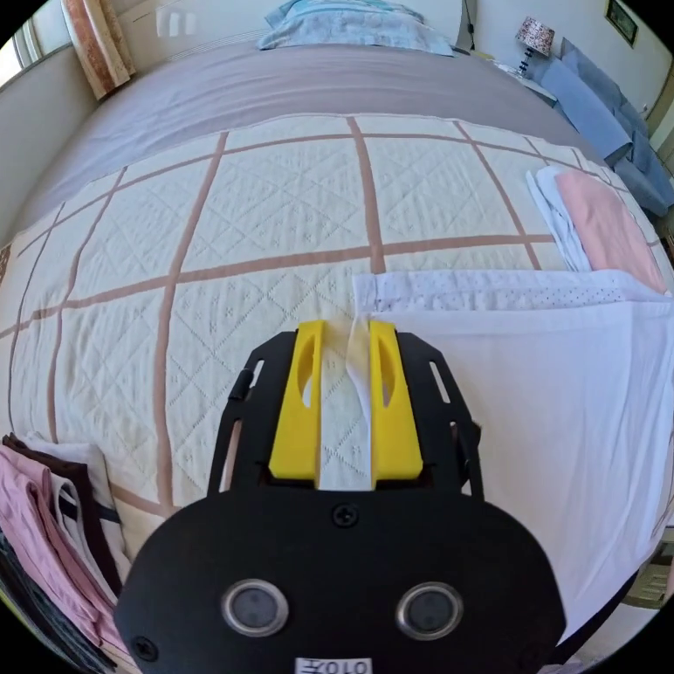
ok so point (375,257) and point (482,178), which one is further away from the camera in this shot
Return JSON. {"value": "point (482,178)"}
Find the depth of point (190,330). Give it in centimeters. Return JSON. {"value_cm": 21.5}
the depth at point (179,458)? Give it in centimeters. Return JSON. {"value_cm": 18.0}
